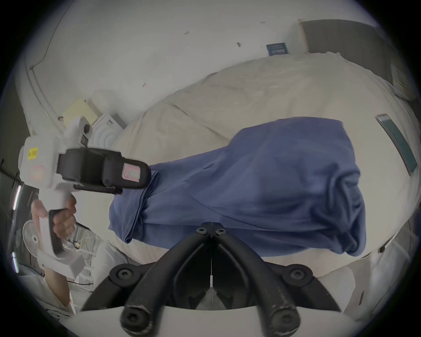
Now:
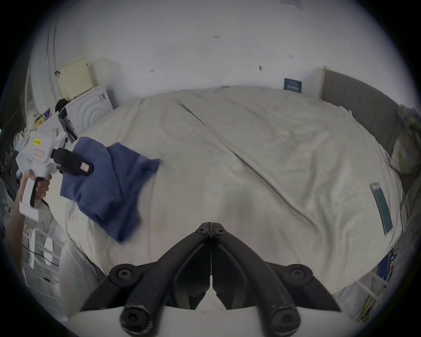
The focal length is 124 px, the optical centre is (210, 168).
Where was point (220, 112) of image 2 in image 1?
[202, 99]
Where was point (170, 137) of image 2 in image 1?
[163, 134]
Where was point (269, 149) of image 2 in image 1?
[242, 113]
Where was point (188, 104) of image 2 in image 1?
[178, 103]
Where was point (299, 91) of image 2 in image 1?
[286, 52]
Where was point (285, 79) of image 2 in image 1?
[268, 46]
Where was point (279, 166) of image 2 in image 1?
[251, 125]
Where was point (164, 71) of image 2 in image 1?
[155, 81]
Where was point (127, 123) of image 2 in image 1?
[134, 136]
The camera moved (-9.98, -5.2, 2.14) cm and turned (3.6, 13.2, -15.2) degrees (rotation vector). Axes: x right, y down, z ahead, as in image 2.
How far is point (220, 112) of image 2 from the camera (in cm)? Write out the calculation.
Same point in image 1: (202, 99)
Lens distortion: too large to triangulate
Estimated depth ~ 42.9 cm
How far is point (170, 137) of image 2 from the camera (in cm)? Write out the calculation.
Same point in image 1: (163, 134)
Lens distortion: small
With the camera's turn undone = (163, 134) rotated by (-3.6, -13.2, 15.2) degrees = (139, 123)
Shift in x = 139 - 170 = -31 px
Pixels from centre = 139 - 210 = -71 px
Depth = (focal length * move right - pixels from centre * move ahead) / shift = (124 * (-9.98) - (-71) * 2.14) / (-31) = (-1237.52 - (-151.94)) / (-31) = -1085.58 / (-31) = 35.0 cm
